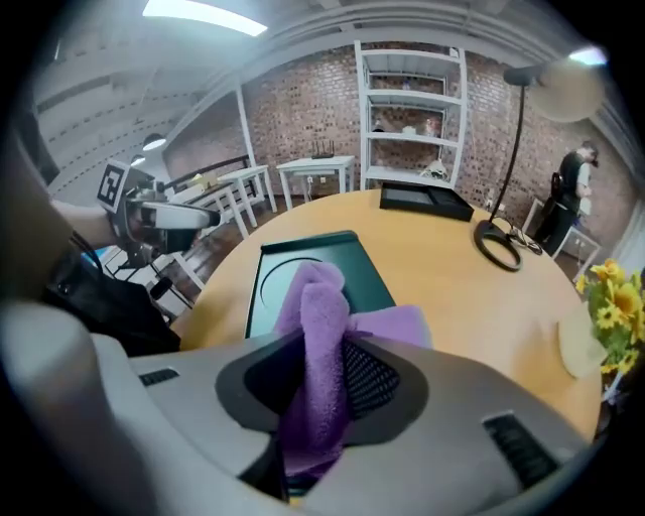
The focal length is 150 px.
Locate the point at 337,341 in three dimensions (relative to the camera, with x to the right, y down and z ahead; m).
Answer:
(0.009, 0.059, 0.094)

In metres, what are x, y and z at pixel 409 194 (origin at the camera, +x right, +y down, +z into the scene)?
(0.349, -0.240, 0.546)

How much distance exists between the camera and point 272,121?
6.811 ft

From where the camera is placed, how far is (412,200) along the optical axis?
49.7 cm

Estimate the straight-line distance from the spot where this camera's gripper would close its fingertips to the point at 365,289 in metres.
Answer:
0.065

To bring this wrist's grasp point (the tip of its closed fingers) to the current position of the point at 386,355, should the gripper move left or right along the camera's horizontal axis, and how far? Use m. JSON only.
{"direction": "right", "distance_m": 0.038}

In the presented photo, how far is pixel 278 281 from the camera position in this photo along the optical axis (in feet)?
0.547

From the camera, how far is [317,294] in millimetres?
104

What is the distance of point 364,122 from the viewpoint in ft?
3.873

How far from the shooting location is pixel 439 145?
4.587 feet

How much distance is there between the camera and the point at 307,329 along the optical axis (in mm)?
97

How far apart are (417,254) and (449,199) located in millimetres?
380

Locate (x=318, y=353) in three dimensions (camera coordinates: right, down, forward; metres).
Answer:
(-0.003, 0.064, 0.088)

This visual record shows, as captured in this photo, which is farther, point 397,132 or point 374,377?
point 397,132

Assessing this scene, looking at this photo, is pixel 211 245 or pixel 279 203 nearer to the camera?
pixel 211 245

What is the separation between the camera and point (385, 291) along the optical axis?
14.3 cm

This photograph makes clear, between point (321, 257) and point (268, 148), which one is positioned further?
point (268, 148)

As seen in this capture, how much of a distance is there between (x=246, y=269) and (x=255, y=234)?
0.472 ft

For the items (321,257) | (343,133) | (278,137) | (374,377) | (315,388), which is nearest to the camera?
(374,377)

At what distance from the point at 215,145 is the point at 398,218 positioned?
4307 mm

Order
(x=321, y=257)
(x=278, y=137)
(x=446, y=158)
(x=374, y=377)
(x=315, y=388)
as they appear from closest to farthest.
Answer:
(x=374, y=377) < (x=315, y=388) < (x=321, y=257) < (x=446, y=158) < (x=278, y=137)

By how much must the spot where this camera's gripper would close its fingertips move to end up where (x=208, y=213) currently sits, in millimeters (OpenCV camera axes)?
(-152, -109, 71)

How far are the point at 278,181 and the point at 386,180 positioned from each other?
79.28 inches

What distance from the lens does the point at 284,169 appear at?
1638mm

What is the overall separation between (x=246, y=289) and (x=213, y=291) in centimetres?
7.4

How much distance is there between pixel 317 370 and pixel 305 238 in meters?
0.157

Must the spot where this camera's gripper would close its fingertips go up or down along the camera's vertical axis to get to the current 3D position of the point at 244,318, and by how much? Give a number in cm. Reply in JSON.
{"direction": "down", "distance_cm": 4.7}
